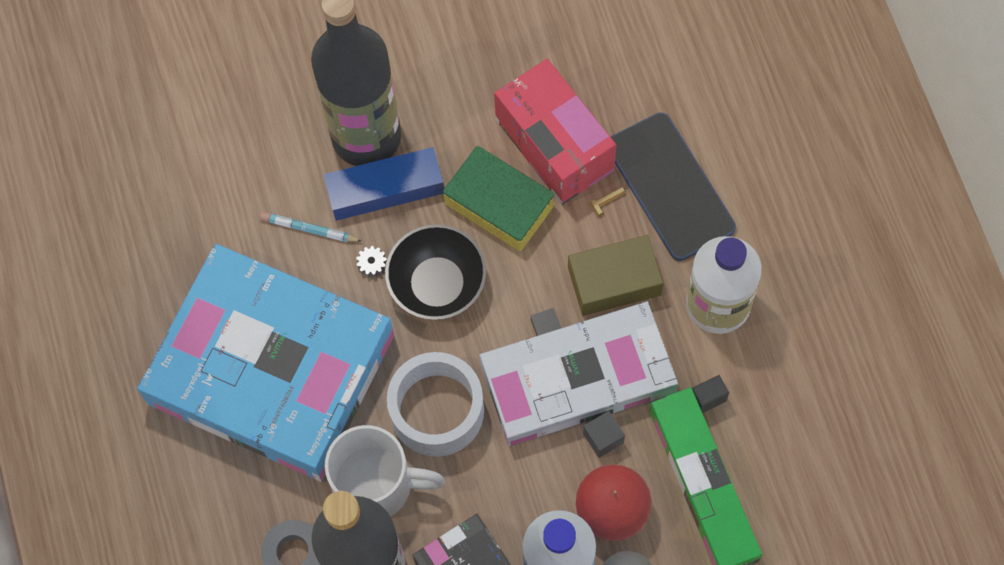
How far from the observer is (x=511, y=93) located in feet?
6.678

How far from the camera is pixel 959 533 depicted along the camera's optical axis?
1.940m

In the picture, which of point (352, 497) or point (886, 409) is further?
point (886, 409)

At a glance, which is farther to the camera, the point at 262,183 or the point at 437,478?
the point at 262,183

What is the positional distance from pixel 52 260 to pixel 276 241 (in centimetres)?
23.7

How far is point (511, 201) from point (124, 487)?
49.2cm

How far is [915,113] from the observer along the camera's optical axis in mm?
2094

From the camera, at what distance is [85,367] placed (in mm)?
2019

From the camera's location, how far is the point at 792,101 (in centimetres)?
210.2

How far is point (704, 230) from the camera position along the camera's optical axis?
6.712ft

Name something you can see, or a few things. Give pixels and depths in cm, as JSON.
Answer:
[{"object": "block", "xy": [545, 322], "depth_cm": 200.8}]

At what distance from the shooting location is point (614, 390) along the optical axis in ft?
6.437

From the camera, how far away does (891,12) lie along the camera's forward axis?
6.994 feet

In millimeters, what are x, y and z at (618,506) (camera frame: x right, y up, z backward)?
(113, -217, -1888)

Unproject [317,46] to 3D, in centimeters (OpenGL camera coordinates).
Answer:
(-18.1, 23.1, -191.1)

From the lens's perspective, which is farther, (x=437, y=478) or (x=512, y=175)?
(x=512, y=175)

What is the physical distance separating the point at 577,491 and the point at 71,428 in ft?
1.719

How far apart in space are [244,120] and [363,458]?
40.3 cm
